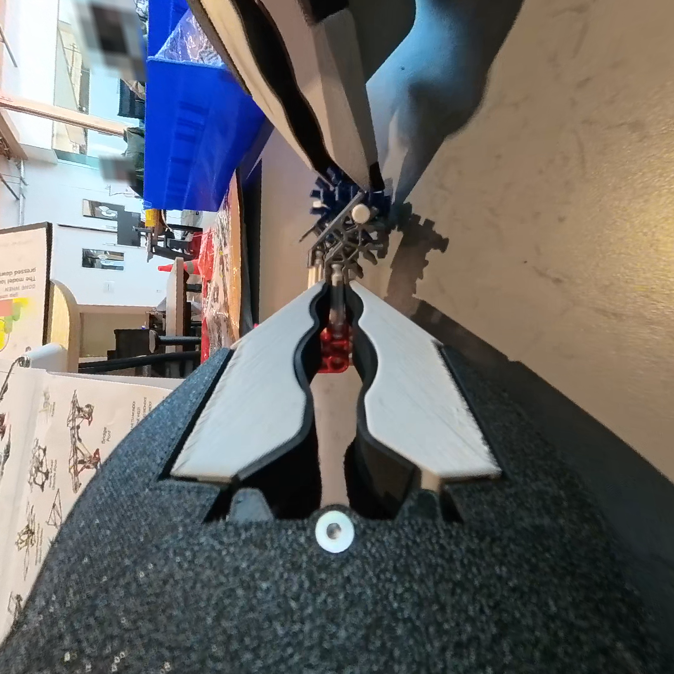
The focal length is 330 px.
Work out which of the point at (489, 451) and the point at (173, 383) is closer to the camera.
The point at (489, 451)
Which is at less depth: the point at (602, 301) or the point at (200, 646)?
The point at (200, 646)
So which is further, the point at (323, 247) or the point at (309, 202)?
The point at (309, 202)
